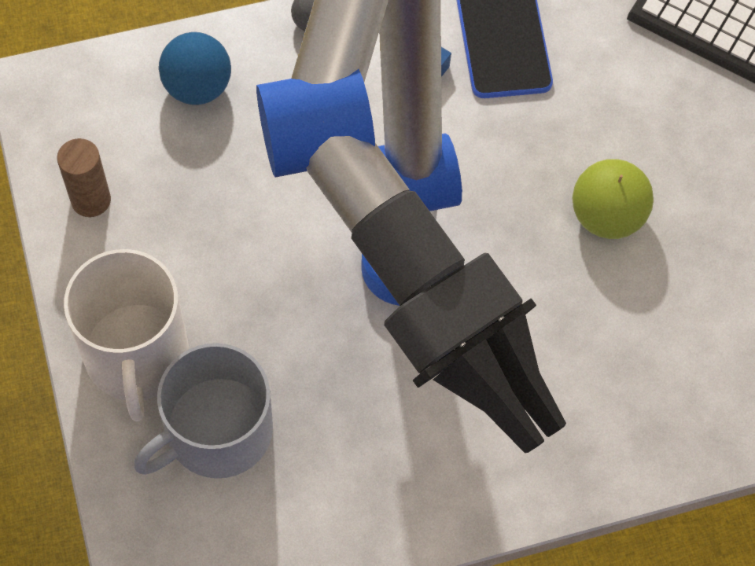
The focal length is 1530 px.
The ball at (194,68) is how far from the camera? (in meters) No need to be exact. 1.4 meters
Measured from the camera, is pixel (308,98) farther than pixel (183,446)? Return a boolean. False
is the cylinder at (84,177) further away than 0.56 meters from cam
Return a boolean. True
depth from camera for pixel (202,396)
(in meters) No need to be exact. 1.3 meters
